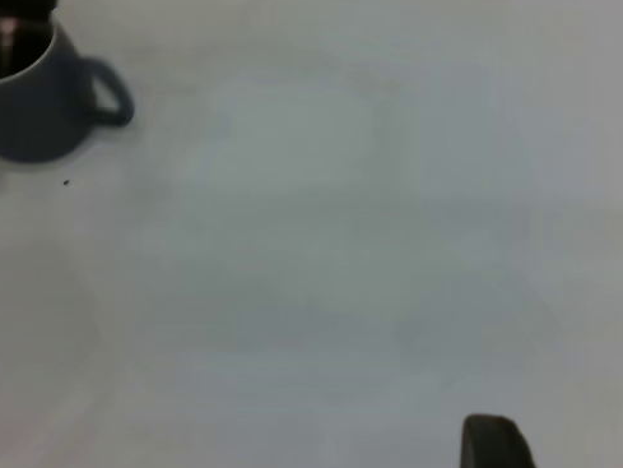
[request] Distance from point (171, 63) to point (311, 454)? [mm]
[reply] Somewhere around 340 mm.
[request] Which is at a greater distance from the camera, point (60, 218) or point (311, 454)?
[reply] Point (60, 218) lies farther out.
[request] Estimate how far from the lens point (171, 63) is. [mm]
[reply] Roughly 639 mm.
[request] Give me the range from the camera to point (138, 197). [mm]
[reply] Its depth is about 575 mm.
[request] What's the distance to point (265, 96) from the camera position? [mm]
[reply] 620 mm or so.
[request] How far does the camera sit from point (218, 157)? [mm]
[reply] Approximately 591 mm.
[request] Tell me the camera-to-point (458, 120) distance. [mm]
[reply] Maybe 603 mm.
